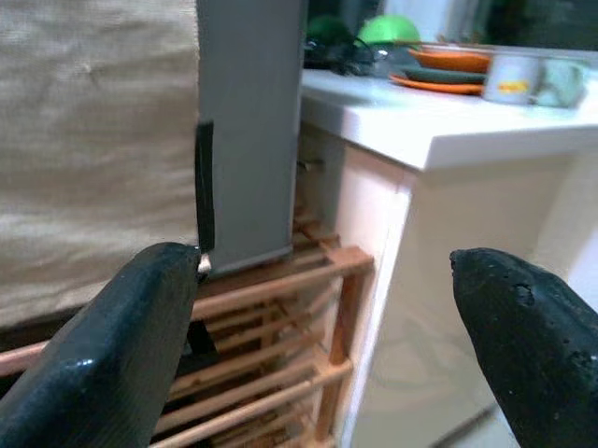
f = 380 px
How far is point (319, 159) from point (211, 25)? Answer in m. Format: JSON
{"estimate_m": 0.248}
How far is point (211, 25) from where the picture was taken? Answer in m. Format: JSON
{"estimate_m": 0.265}
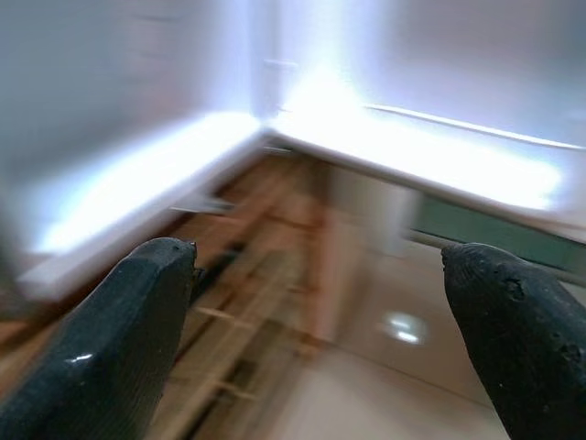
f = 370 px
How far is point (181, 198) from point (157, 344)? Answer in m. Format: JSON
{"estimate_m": 0.349}
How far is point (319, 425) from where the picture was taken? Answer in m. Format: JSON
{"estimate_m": 0.845}
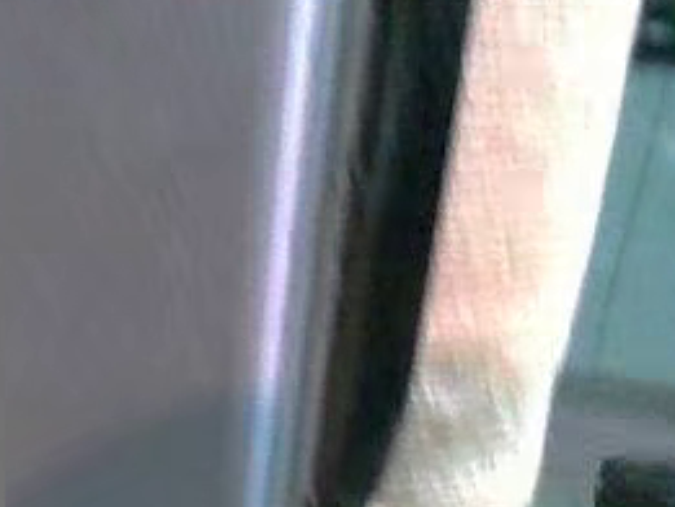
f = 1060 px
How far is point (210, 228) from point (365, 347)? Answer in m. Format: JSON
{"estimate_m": 0.030}
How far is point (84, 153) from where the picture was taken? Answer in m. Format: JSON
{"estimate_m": 0.145}
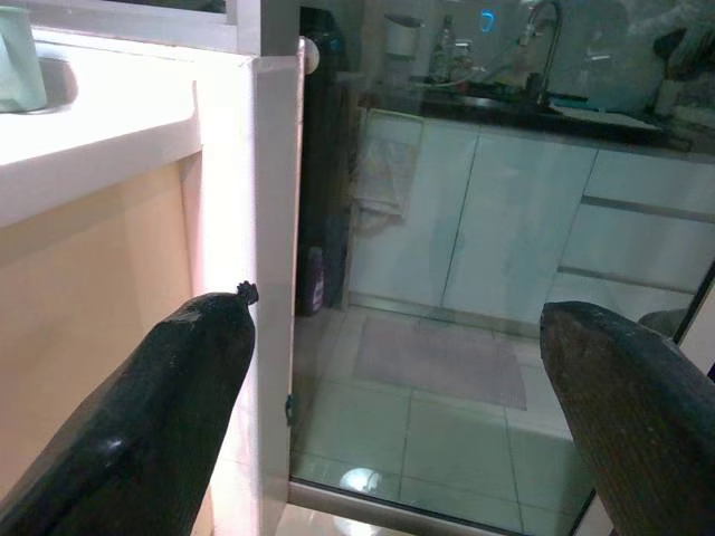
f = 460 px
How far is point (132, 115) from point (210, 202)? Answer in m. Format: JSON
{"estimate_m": 0.123}
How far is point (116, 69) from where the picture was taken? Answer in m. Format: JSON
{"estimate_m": 0.426}
